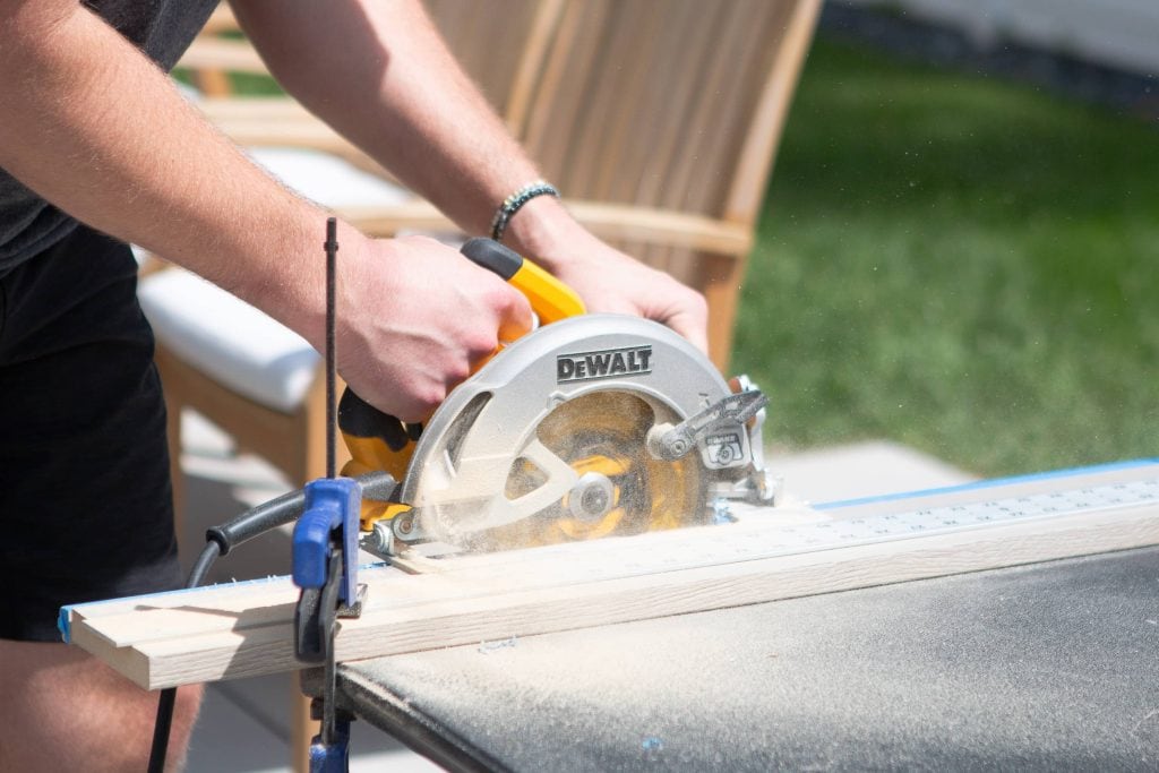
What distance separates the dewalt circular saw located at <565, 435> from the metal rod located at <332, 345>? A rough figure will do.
around 25 centimetres
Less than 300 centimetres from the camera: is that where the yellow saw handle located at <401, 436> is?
yes
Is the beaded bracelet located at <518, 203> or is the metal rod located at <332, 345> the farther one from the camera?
the beaded bracelet
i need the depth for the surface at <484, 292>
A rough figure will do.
around 156 centimetres
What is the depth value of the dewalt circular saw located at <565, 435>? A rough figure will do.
around 159 centimetres
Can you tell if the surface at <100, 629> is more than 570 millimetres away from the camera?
yes
